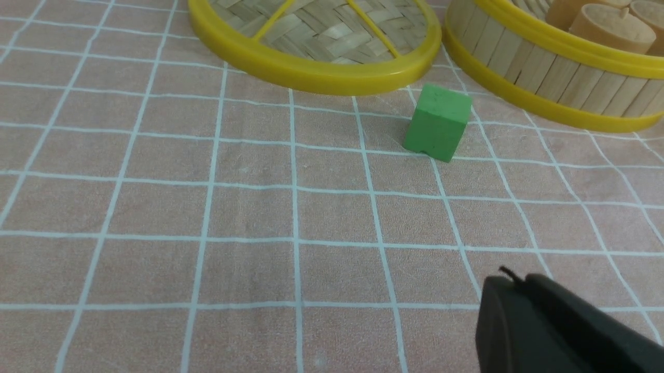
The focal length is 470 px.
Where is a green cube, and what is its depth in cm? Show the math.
Pixel: (439, 123)
Edges: (427, 154), (450, 90)
Apparent size = √((450 - 427)² + (154 - 90)²) = 68 px
Physical size ≈ 4.6 cm
Depth = focal length × physical size / apparent size = 470 × 4.6 / 68 = 31.8 cm
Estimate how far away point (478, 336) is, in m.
0.119
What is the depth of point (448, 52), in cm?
42.8
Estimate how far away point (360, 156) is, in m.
0.308
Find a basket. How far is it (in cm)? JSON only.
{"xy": [550, 77], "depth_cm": 36.3}
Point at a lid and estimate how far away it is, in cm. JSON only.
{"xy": [316, 72], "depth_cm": 33.8}
